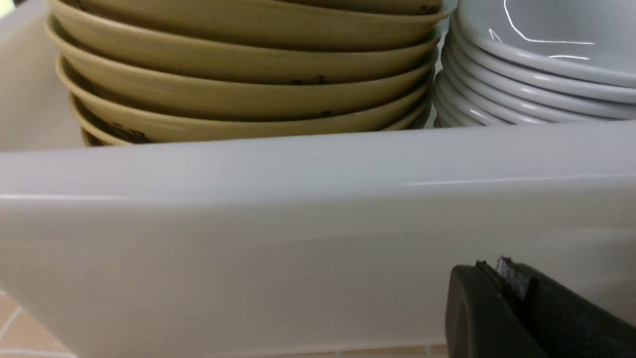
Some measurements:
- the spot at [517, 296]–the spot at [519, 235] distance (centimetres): 5.3
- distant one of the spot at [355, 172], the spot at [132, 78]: spot at [132, 78]
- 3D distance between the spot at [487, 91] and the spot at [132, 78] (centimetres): 14.2
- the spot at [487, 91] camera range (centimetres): 18.2
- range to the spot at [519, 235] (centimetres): 14.6
